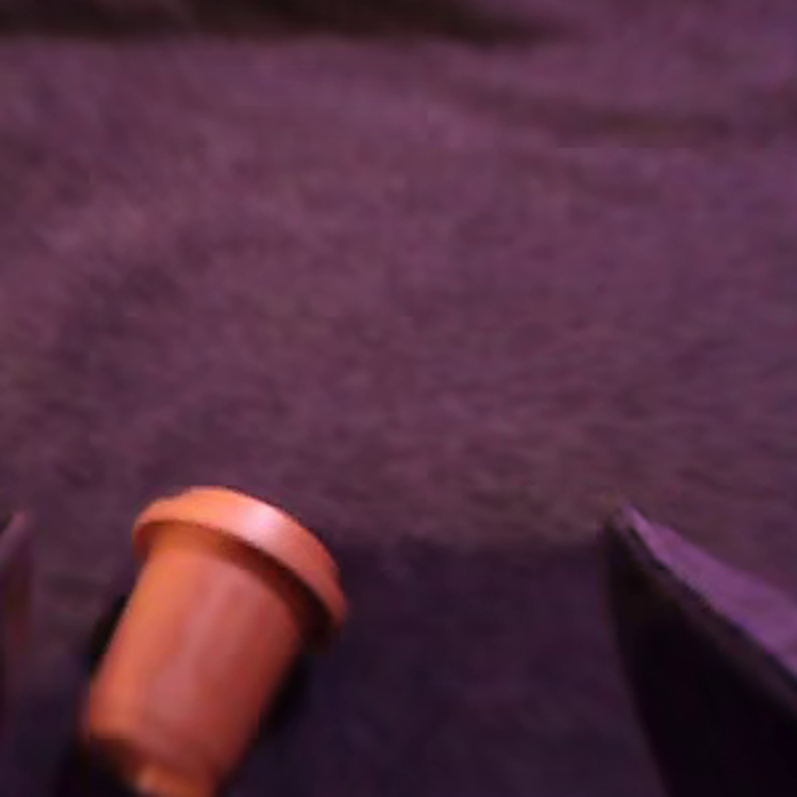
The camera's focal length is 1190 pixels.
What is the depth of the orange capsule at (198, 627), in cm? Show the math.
Actual span ≈ 3.7 cm
Edge pixels: (105, 759), (281, 512)
Span in the image = √((281 − 105)² + (759 − 512)²) = 303 px
Distance = focal length × actual span ÷ span in the image = 1190 × 3.7 ÷ 303 = 14.5 cm
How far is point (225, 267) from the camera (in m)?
0.231
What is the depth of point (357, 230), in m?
0.243
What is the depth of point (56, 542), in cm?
17.8
